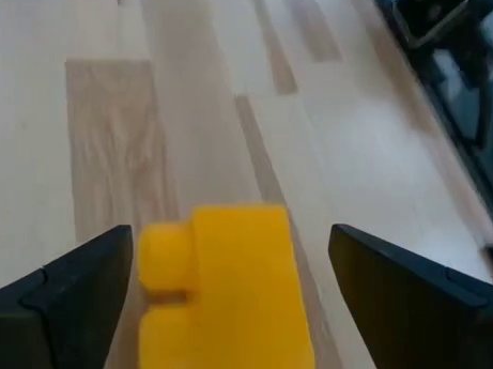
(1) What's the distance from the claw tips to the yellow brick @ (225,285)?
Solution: 1.8 cm
